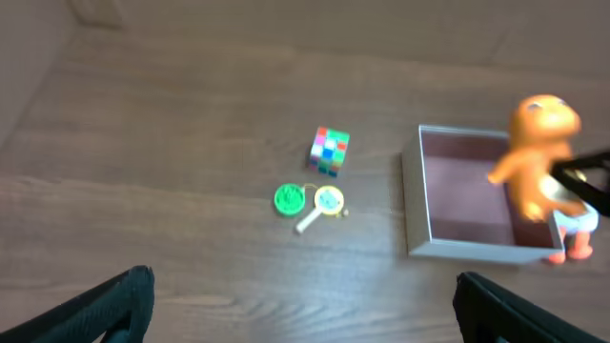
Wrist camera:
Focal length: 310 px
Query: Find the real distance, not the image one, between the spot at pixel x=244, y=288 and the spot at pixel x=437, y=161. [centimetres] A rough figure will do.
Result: Somewhere around 41 centimetres.
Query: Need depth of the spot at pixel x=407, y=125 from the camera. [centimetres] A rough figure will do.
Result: 62 centimetres.
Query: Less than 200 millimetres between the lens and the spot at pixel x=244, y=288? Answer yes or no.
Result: no
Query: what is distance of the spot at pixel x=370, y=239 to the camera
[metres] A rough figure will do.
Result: About 0.51 metres.
